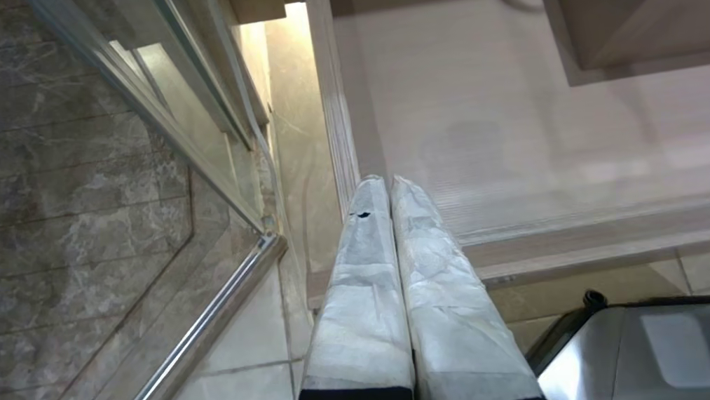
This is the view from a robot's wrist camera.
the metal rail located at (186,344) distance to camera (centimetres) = 53.4
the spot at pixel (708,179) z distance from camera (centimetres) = 39.9
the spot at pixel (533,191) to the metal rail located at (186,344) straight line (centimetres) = 42.2
